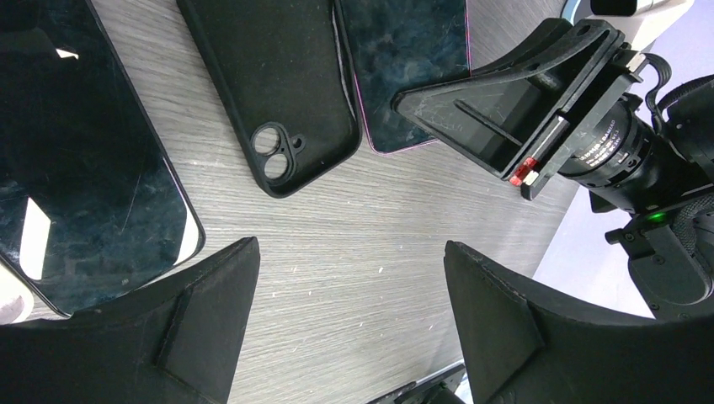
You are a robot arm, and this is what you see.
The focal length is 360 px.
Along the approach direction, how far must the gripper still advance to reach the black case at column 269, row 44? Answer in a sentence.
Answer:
The forward distance from the fingertips along the approach axis to the black case at column 269, row 44 is 94 mm.
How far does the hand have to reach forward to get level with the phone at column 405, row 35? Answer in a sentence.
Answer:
In the pointing direction, the distance still to close between the jaws and the phone at column 405, row 35 is 125 mm.
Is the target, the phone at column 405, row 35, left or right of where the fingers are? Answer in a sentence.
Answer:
From the hand's current position, the phone at column 405, row 35 is to the right.
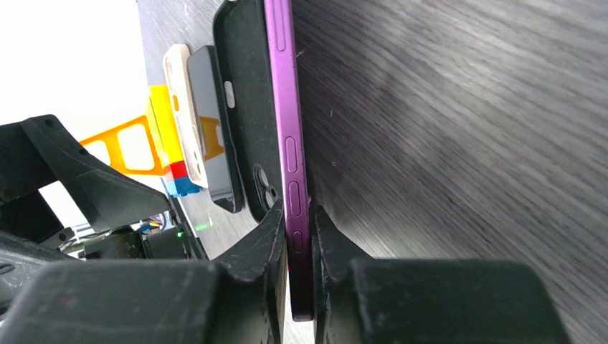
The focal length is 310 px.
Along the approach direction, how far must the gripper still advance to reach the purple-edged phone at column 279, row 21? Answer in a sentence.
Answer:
The forward distance from the fingertips along the approach axis to the purple-edged phone at column 279, row 21 is 18 mm.
